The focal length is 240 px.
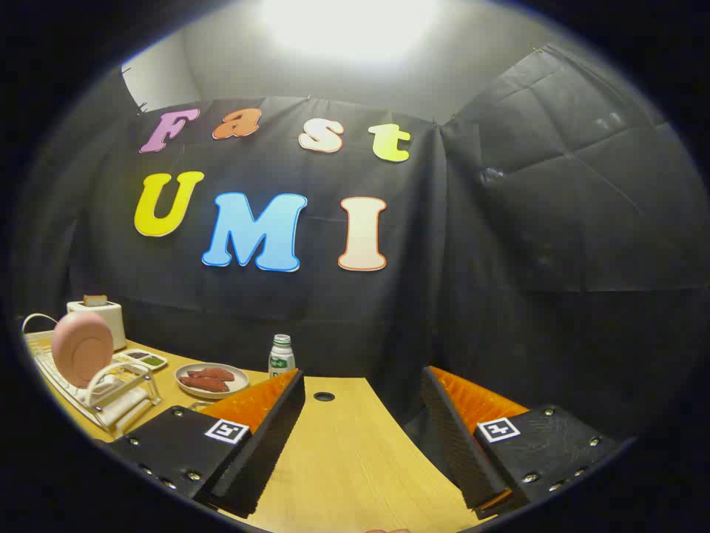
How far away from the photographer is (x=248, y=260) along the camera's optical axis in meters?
0.73

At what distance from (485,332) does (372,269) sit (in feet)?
1.43

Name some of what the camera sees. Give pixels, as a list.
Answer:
- small rectangular tray [143,359]

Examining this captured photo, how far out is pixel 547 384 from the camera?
36.7 cm

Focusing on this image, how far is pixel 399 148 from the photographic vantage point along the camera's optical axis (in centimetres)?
93.7

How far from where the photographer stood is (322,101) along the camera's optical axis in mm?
905

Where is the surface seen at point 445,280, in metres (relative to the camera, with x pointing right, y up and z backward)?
(0.329, -0.055, -0.838)

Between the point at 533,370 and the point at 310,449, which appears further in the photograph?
the point at 533,370

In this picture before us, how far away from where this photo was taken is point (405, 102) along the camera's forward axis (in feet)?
3.19

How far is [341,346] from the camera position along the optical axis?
749mm

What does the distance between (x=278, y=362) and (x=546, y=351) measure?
617mm

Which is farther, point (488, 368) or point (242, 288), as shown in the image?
point (242, 288)

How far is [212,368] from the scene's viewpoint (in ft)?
1.68

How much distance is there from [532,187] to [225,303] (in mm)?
993

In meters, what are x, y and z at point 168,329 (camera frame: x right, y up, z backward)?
(-0.636, -0.232, -0.610)

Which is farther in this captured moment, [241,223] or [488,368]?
[241,223]

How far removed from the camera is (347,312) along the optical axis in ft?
2.54

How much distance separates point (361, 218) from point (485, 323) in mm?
577
